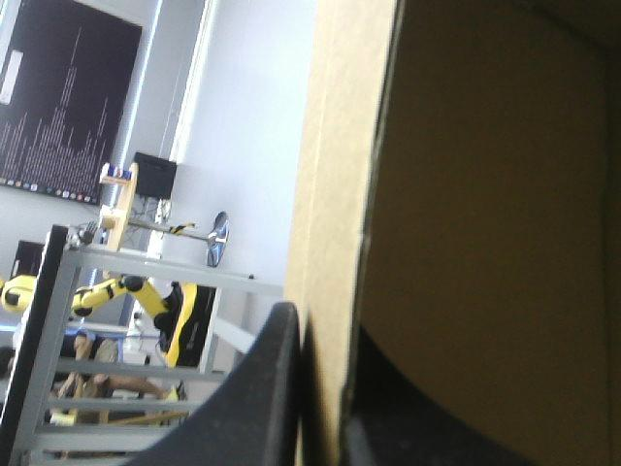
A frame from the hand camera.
[request] Can you estimate how far the spot at [194, 310] is from the spot at [257, 403]? Report lengths in centimeters.
[reply] Somewhere around 376 centimetres.
[request] Looking at this photo, is the spot at [344, 430] farther from the camera than the spot at [203, 35]?
[reply] No.
[request] Between the spot at [147, 85] and the spot at [257, 403], which is at greater depth?
[reply] The spot at [147, 85], I'd say.
[request] how far away is the spot at [15, 54] from the camera in this shot
Report lengths in centimeters.
[reply] Maybe 451 centimetres.
[request] For this image, is the spot at [84, 99] less than 200 centimetres away from the camera?
[reply] No.
[request] how far away is the spot at [344, 430] from the spot at [147, 85]
Report lengths in centimeters.
[reply] ~539 centimetres
[request] Estimate the camera's range to the spot at [194, 310]. Report lengths in centimeters.
[reply] Roughly 366 centimetres from the viewpoint.
[request] I'd like to know the distance between the spot at [203, 35] and the spot at [84, 99]. Report lengths in centimeters.
[reply] Estimated: 141 centimetres.
